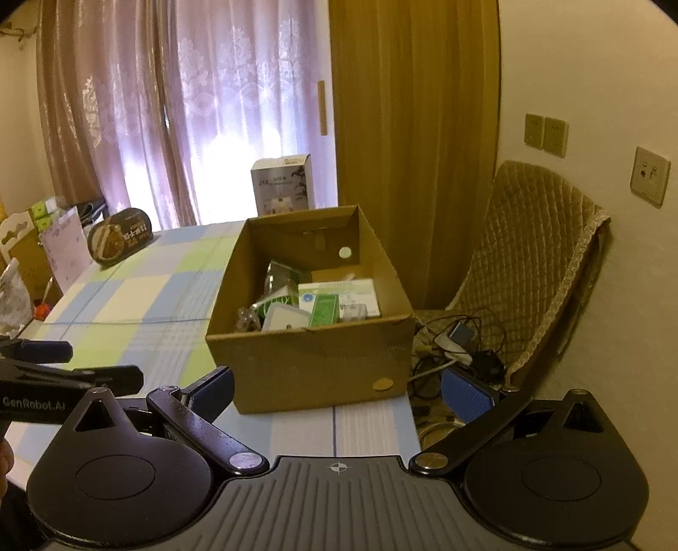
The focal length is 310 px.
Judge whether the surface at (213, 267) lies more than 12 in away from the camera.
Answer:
yes
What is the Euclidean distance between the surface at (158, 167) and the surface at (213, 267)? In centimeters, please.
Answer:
Approximately 122.6 cm.
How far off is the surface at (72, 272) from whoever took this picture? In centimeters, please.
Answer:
Roughly 115.1 cm from the viewpoint.
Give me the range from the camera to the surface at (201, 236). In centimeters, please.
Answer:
Around 84.0 cm.
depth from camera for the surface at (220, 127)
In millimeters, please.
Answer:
Approximately 1437 mm.
